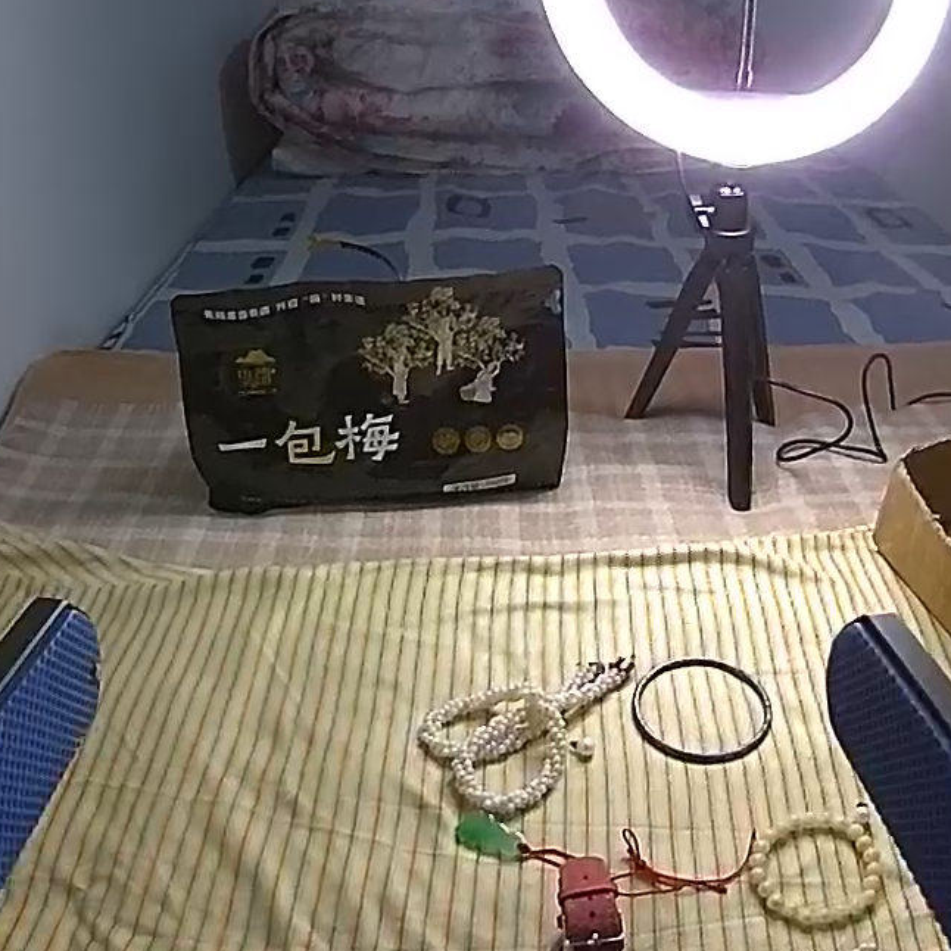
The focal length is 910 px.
Q: With sorted(objs, key=lambda o: o.x), would the yellow striped cloth located at 231,826 appear after or before a detection at the image's centre column?
A: before
Q: Suppose I mirror this picture across its horizontal axis. Would the yellow striped cloth located at 231,826 then appear on the right or left?
A: left
